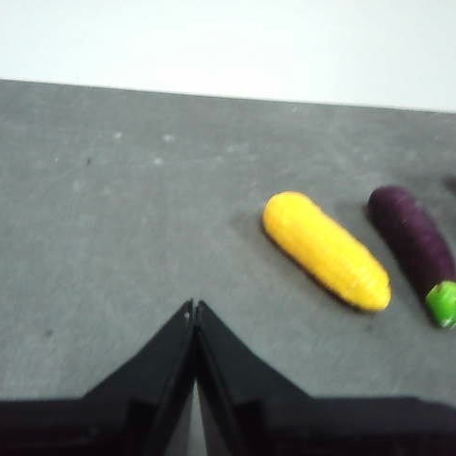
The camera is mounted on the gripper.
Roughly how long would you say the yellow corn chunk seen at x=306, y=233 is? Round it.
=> Roughly 13 centimetres.
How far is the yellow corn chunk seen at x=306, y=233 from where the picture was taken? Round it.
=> Roughly 34 centimetres.
